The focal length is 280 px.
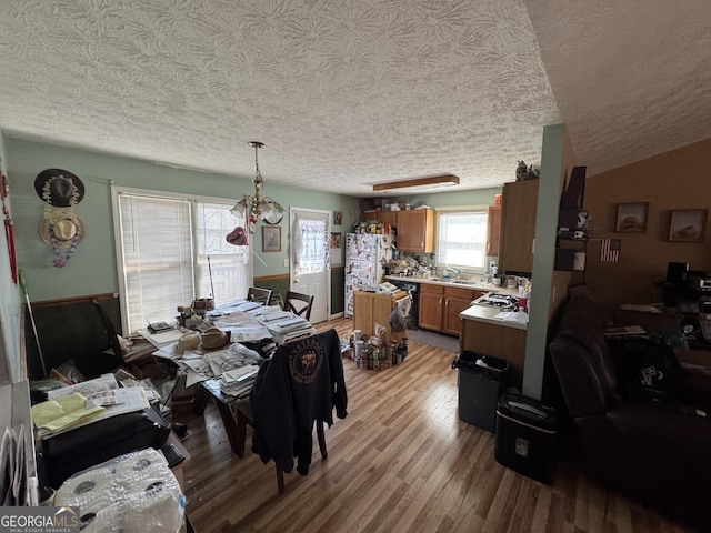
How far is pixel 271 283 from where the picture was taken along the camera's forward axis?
14.0 feet

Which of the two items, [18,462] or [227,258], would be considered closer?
[18,462]

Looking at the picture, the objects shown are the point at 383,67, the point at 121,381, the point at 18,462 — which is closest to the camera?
the point at 18,462

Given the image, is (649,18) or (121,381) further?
(121,381)

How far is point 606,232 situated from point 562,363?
277cm

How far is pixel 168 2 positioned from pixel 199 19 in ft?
0.30

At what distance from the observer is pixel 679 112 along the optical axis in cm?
205

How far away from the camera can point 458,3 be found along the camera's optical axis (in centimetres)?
87

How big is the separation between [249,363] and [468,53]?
208 centimetres

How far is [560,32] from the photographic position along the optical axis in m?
1.01

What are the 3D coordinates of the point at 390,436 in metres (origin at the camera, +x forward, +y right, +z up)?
(2.21, 0.28, -1.35)

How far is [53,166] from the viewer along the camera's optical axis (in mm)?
2492

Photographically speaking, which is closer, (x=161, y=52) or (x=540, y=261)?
(x=161, y=52)

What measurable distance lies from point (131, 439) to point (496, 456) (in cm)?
218

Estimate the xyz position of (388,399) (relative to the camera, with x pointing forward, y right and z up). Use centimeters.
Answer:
(272, 32, -129)

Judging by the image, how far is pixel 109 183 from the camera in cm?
277

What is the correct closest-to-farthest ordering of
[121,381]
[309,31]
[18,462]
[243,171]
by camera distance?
[18,462] < [309,31] < [121,381] < [243,171]

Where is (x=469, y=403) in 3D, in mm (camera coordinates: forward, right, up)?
(2359, 957, -1154)

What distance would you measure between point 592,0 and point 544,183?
47.2 inches

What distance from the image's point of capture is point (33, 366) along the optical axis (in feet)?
7.89

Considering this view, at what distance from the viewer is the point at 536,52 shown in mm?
1117

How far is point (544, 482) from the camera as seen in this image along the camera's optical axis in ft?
5.89

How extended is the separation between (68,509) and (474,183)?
4.47 m
